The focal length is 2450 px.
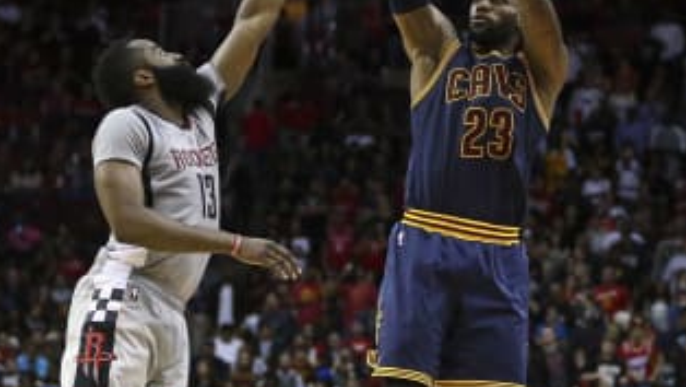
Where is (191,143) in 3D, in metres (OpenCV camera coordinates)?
(-0.58, -0.19, 9.28)

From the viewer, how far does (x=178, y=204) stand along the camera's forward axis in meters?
9.16

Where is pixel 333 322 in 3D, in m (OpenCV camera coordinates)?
(-0.11, 1.44, 27.33)

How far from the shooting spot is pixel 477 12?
9.37 metres

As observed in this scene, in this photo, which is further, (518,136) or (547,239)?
(547,239)

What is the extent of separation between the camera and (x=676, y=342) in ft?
82.9

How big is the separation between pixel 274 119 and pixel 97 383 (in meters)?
24.0

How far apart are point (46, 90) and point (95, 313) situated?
2547 cm

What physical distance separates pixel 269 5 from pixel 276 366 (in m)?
16.5

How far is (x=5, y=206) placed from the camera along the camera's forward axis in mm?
31645

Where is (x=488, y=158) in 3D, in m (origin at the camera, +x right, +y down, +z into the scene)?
(0.55, -0.13, 9.27)

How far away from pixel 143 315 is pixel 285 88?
25.2 meters

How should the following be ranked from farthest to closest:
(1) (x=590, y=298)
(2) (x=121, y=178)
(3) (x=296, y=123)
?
(3) (x=296, y=123) → (1) (x=590, y=298) → (2) (x=121, y=178)

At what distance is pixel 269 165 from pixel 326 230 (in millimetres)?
2256

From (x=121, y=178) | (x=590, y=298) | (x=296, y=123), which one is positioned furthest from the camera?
(x=296, y=123)

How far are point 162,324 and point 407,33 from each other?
147 cm

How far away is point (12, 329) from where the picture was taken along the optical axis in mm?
27798

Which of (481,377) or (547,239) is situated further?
(547,239)

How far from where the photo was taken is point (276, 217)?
99.8 ft

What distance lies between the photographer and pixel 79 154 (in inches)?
1280

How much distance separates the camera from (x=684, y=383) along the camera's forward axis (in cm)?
2438

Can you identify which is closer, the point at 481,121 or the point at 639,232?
the point at 481,121

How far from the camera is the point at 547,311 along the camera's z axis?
2615cm
